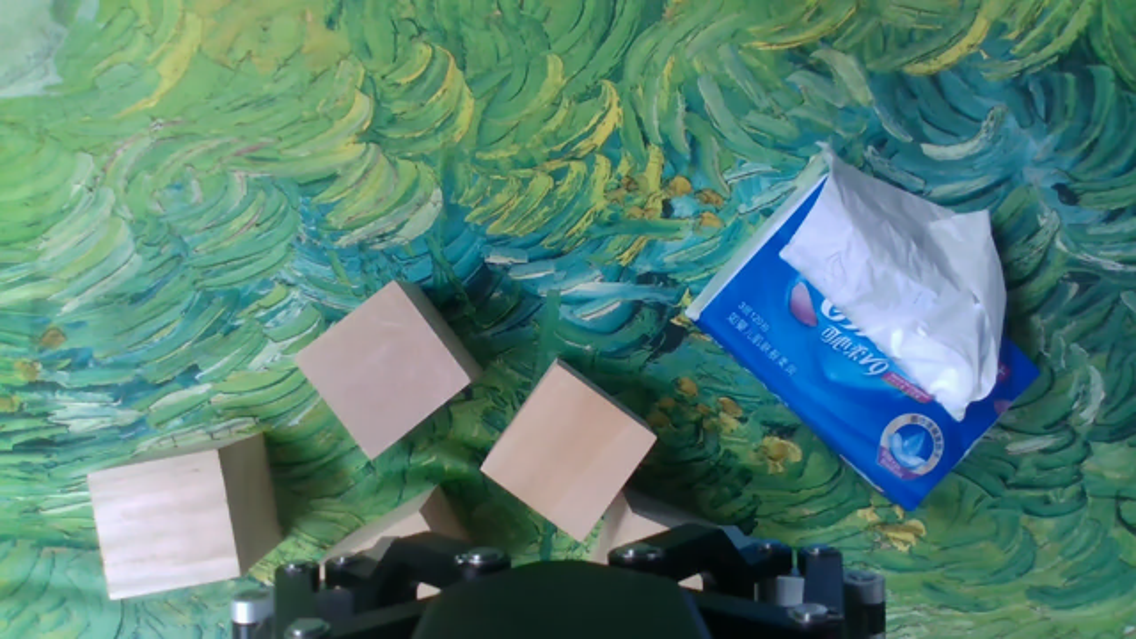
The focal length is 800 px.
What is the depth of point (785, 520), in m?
0.425
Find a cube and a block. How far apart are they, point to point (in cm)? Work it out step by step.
Cube: pixel (187, 526), depth ≈ 36.4 cm
Block: pixel (387, 364), depth ≈ 36.6 cm
Offset in the image plane ≈ 11.5 cm
Depth offset = 36.6 - 36.4 = 0.2 cm
Distance = sqrt(offset in the image plane^2 + depth offset^2) = sqrt(11.5^2 + 0.2^2) = 11.5 cm
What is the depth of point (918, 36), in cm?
42.8
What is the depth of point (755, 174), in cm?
42.6
